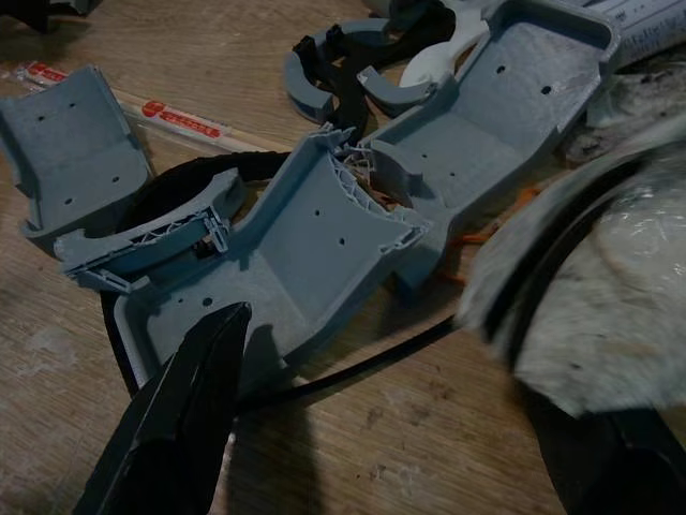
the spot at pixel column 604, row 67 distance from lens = 127 millimetres
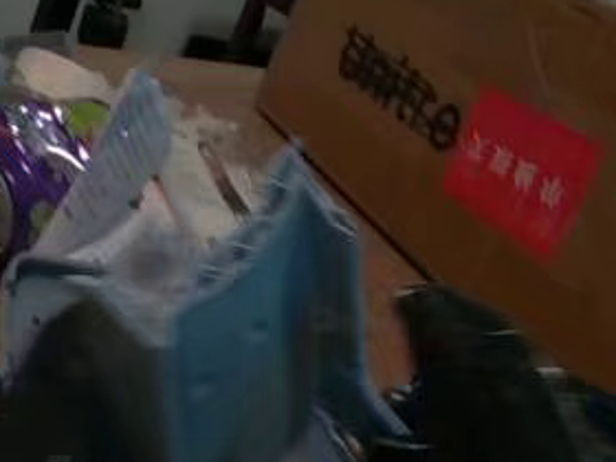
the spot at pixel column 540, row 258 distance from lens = 491 millimetres
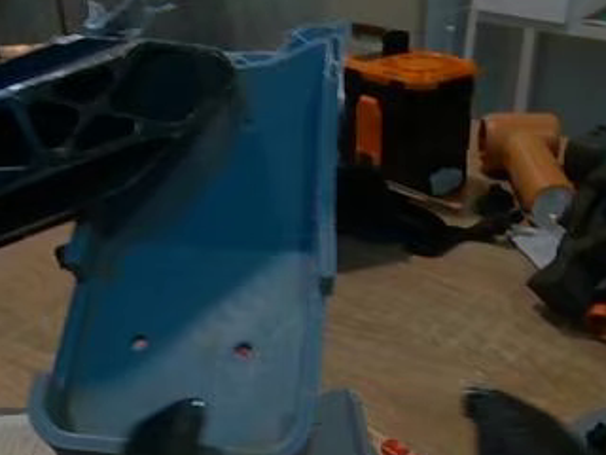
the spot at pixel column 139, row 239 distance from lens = 143 millimetres
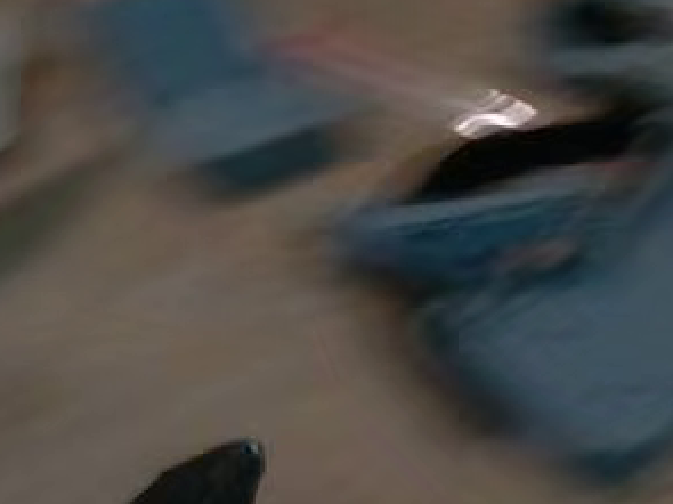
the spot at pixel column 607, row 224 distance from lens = 193 millimetres
